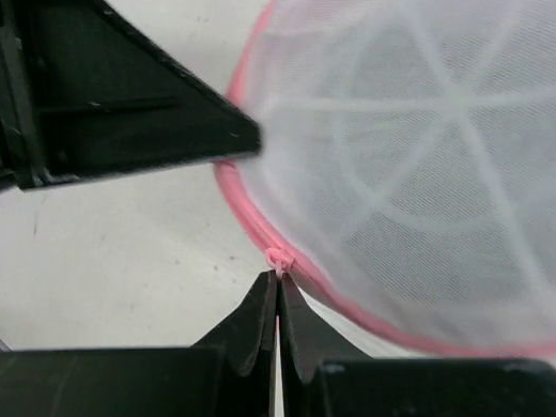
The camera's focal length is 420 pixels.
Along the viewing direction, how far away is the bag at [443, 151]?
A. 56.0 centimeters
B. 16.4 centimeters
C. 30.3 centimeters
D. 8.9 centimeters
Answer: B. 16.4 centimeters
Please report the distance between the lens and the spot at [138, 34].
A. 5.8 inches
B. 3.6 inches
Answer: A. 5.8 inches
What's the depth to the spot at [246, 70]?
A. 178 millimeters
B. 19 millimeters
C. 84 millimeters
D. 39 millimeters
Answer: A. 178 millimeters
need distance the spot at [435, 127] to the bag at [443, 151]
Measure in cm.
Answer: 1.0 centimeters
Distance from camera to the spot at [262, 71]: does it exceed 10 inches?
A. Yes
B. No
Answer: B. No
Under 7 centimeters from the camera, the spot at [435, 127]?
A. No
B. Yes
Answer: A. No
